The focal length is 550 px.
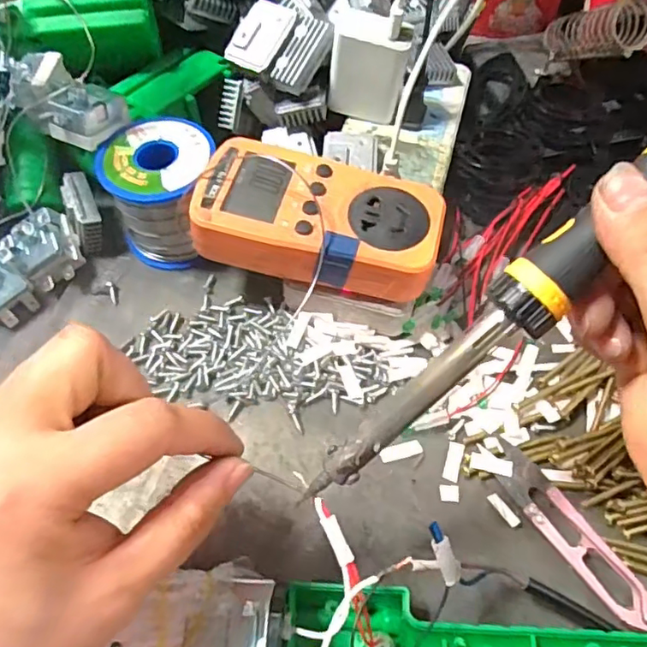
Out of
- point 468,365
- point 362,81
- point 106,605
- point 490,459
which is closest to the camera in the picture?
point 106,605

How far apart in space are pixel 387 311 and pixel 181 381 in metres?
0.120

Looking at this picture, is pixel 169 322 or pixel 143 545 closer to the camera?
pixel 143 545

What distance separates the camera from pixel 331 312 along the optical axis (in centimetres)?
32.0

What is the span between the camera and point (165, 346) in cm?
31.7

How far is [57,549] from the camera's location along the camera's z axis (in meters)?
0.151

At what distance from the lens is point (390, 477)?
285mm

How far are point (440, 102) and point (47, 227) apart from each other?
27.2cm

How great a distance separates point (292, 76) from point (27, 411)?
0.265m

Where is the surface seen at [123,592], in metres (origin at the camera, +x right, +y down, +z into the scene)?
(-0.059, 0.079, 0.163)

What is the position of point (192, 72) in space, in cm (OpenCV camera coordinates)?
(-8.6, -16.6, 36.5)

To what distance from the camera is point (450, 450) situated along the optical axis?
29.2 cm

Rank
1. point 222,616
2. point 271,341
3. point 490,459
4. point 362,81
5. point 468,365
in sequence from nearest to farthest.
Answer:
point 468,365 → point 222,616 → point 490,459 → point 271,341 → point 362,81

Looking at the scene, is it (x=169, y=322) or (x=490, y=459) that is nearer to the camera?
(x=490, y=459)

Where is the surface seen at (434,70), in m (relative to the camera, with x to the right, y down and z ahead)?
(0.079, -0.181, 0.396)

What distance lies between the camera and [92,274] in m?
0.343

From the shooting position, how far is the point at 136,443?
0.161m

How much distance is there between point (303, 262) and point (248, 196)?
0.046 meters

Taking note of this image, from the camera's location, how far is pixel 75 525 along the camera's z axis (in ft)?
0.516

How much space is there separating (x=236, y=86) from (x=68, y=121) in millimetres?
111

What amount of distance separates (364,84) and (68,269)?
22.7cm

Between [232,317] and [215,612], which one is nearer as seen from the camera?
[215,612]

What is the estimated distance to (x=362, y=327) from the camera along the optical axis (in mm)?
318
